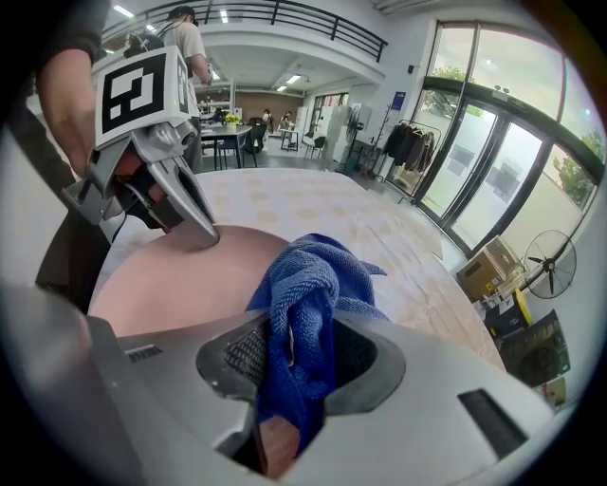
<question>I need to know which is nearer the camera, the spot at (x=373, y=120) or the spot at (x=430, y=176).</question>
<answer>That's the spot at (x=430, y=176).</answer>
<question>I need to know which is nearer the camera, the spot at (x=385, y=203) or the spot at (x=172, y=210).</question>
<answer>That's the spot at (x=172, y=210).</answer>
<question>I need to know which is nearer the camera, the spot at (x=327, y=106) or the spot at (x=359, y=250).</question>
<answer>That's the spot at (x=359, y=250).</answer>
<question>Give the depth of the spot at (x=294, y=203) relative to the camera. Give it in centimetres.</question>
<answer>Somewhere near 28 cm.</answer>
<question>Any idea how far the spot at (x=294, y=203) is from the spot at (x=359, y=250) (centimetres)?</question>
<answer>It comes to 15 cm.</answer>
